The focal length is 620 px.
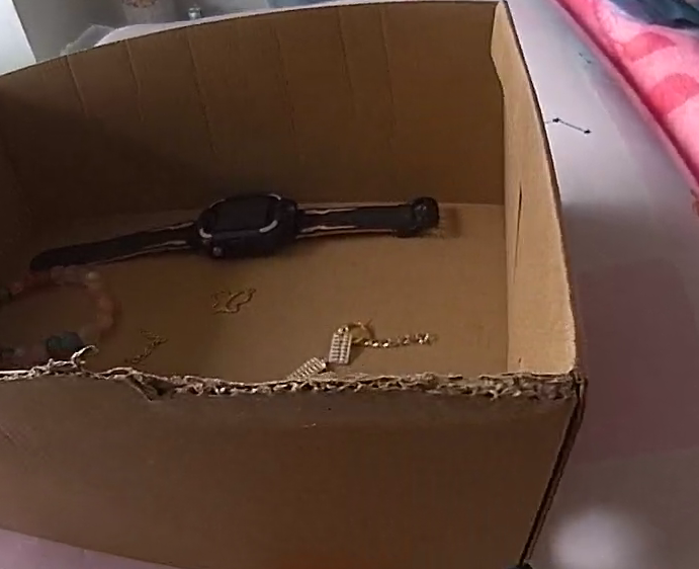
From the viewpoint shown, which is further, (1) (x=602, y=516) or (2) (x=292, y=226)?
(2) (x=292, y=226)

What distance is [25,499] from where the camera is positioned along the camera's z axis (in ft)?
0.557

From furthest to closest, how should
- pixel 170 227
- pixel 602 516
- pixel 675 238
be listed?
pixel 170 227
pixel 675 238
pixel 602 516

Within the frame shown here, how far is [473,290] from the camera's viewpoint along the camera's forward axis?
0.275 meters

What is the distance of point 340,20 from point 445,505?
0.723 ft

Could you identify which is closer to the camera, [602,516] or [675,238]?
[602,516]

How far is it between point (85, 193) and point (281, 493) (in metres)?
0.284

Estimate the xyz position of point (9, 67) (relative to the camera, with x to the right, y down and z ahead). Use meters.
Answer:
(-0.950, -0.688, 1.564)

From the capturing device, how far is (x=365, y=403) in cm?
10.1

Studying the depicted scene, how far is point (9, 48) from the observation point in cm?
152.0

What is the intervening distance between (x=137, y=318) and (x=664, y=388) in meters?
0.241

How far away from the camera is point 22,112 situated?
320 millimetres

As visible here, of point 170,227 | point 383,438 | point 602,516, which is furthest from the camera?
point 170,227

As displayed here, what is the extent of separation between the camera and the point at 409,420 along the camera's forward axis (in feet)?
0.337

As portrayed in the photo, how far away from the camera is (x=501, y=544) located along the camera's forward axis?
129 mm

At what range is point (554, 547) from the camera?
0.177 m

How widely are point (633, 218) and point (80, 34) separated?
1.886m

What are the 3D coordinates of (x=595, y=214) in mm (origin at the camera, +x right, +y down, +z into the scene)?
(117, -37, 282)

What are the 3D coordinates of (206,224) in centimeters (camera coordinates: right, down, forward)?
(-7.4, -3.3, 32.3)

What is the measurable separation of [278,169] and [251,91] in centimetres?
4.6

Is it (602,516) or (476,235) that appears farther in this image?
(476,235)

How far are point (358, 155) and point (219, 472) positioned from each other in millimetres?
216

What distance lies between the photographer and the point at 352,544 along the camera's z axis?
0.143 meters
